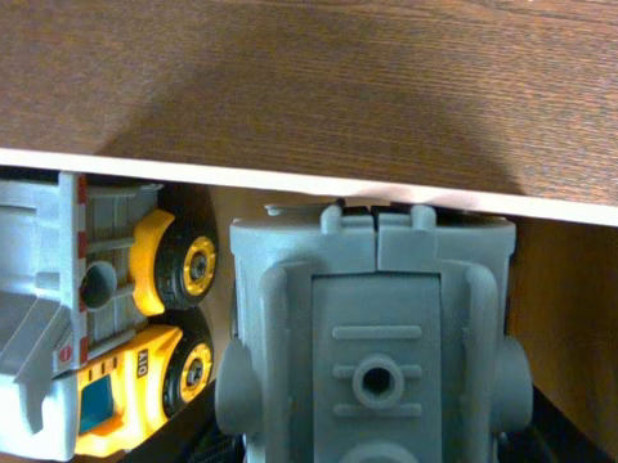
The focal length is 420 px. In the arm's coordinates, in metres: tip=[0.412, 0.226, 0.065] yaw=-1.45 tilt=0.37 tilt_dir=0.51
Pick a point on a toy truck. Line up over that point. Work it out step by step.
Toy truck: at (74, 372)
Spot straight below the gripper: (354, 383)
Gap right in the image ≈ -0.078 m
Gap up in the image ≈ -0.007 m, after correcting for the viewing angle (in raw pixels, the point is above the landing spot)
Image right, in the arm's axes = (cos(yaw), sin(yaw)) = (cos(-1.45), sin(-1.45)) = (0.121, -0.993)
Image up, in the arm's axes = (-sin(yaw), cos(yaw)) = (0.993, 0.121)
Move = gap right × image right + gap up × image up = -0.078 × (0.121, -0.993) + (-0.007) × (0.993, 0.121) = (-0.016, 0.077) m
Goal = tip + move = (0.412, 0.226) + (-0.016, 0.077) = (0.396, 0.303) m
Length of the move = √((-0.016)² + 0.077²) = 0.079 m
Lined up before moving (within 0.02 m)? 0.079 ≥ 0.02, so no
